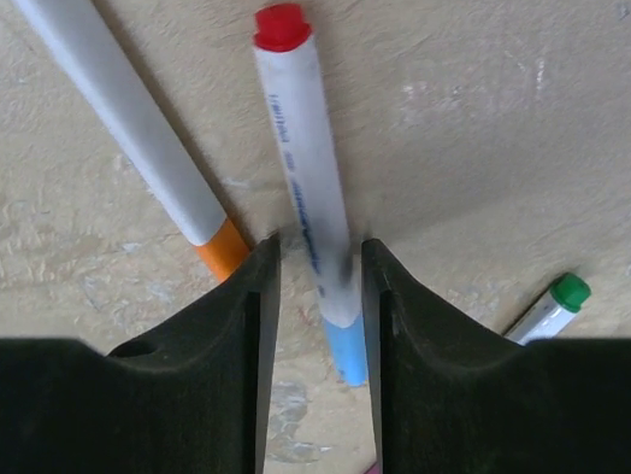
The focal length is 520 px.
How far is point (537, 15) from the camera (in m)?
0.115
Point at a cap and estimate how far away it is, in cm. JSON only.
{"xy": [283, 29], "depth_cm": 10.6}
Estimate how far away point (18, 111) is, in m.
0.121
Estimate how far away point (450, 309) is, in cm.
9.4
